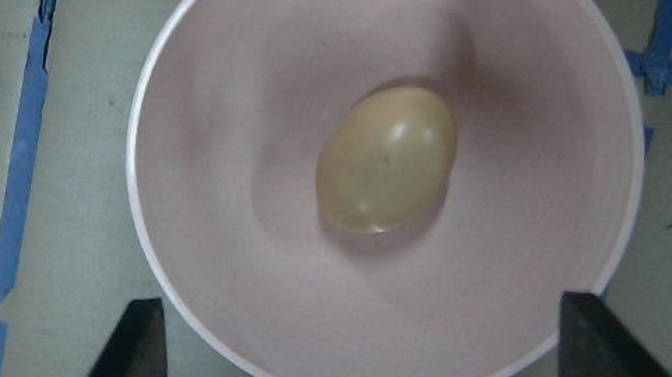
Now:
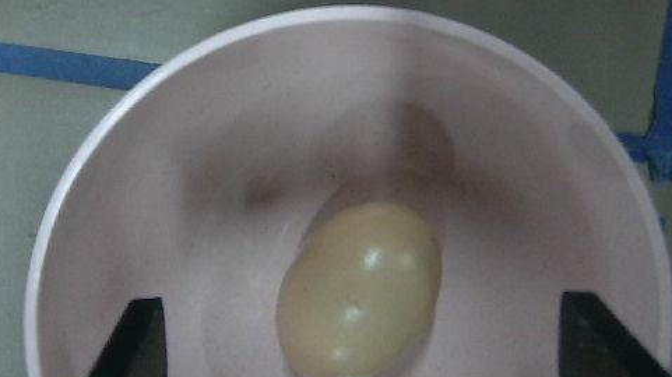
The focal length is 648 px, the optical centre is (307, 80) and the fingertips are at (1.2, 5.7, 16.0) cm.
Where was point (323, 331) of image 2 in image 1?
[352, 187]
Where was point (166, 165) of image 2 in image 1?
[234, 45]
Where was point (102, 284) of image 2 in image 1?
[177, 140]
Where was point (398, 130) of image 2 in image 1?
[429, 31]
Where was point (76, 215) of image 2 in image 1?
[160, 82]
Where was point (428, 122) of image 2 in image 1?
[456, 23]
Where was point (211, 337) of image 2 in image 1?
[259, 193]
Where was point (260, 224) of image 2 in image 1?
[306, 104]
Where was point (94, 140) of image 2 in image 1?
[177, 15]
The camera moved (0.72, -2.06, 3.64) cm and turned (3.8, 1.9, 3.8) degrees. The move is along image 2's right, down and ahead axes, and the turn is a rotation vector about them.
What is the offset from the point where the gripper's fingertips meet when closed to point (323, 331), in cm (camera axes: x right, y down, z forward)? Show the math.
Match in image 1: (352, 187)
Lens distortion: small
With the camera's turn undone = (352, 187) rotated by (-3.8, -1.9, -3.8) degrees = (339, 229)
Parallax in y = 229 - 331 = -102 px
Pixels from centre = 229 - 80 = 149 px
Depth = (focal length * move down - pixels from centre * move ahead) / parallax = (648 * (-2.06) - 149 * 3.64) / (-102) = (-1334.88 - 542.36) / (-102) = -1877.24 / (-102) = 18.4 cm
Right of the camera = (x - centre x) * depth / focal length = (323 - 307) * 18.4 / 648 = 0.5 cm
Down from the camera = (y - centre y) * depth / focal length = (331 - 80) * 18.4 / 648 = 7.1 cm
Offset = (right, down, depth) - fingertips = (0.5, 7.1, 18.4) - (1.2, 5.7, 16.0) = (-0.7, 1.4, 2.4) cm
Between the fingers? no
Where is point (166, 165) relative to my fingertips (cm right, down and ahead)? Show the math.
Match in image 1: (234, 45)
Lens distortion: small
With the camera's turn undone = (234, 45) rotated by (-3.8, -1.9, -3.8) degrees = (212, 94)
Parallax in y = 94 - 165 = -71 px
Pixels from centre = 94 - 80 = 14 px
Depth = (focal length * move down - pixels from centre * move ahead) / parallax = (648 * (-2.06) - 14 * 3.64) / (-71) = (-1334.88 - 50.96) / (-71) = -1385.84 / (-71) = 19.5 cm
Right of the camera = (x - centre x) * depth / focal length = (166 - 307) * 19.5 / 648 = -4.2 cm
Down from the camera = (y - centre y) * depth / focal length = (165 - 80) * 19.5 / 648 = 2.6 cm
Offset = (right, down, depth) - fingertips = (-4.2, 2.6, 19.5) - (1.2, 5.7, 16.0) = (-5.4, -3.1, 3.5) cm
Between the fingers? no
